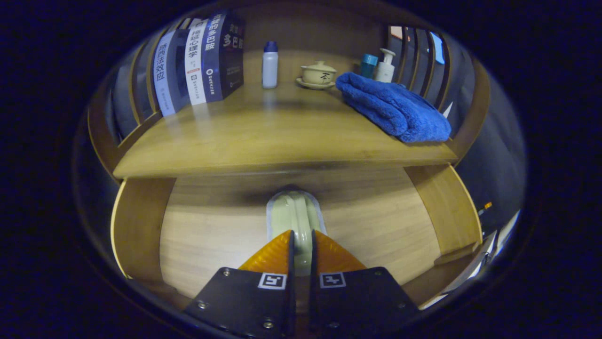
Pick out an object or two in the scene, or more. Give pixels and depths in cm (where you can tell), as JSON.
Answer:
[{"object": "drawer", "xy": [367, 221], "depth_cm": 21.2}, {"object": "table", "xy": [263, 136], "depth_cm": 14.3}, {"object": "cream lidded cup", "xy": [319, 73], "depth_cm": 23.7}, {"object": "white pump bottle", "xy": [386, 67]}, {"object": "folded blue towel", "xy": [393, 107], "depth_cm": 14.3}]

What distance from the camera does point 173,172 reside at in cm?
10.6

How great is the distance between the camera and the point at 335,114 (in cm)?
19.0

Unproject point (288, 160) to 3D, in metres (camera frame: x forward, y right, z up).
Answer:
(0.122, -0.012, 0.014)

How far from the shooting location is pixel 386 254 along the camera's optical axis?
0.178 m

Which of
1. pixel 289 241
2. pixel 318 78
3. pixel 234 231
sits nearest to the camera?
pixel 289 241

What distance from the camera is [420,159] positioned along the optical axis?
0.478 ft

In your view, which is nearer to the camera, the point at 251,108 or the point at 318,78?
the point at 251,108

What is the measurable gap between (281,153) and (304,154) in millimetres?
20

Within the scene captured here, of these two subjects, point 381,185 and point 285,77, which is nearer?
point 381,185

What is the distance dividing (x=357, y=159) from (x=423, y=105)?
170 mm

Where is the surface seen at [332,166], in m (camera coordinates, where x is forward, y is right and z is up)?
(0.128, 0.024, 0.009)

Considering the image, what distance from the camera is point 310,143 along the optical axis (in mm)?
139

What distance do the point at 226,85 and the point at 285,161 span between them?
24.8 cm

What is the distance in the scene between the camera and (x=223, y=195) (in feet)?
0.721

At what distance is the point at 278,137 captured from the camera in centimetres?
14.4

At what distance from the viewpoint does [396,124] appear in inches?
5.76

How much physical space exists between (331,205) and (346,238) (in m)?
0.061
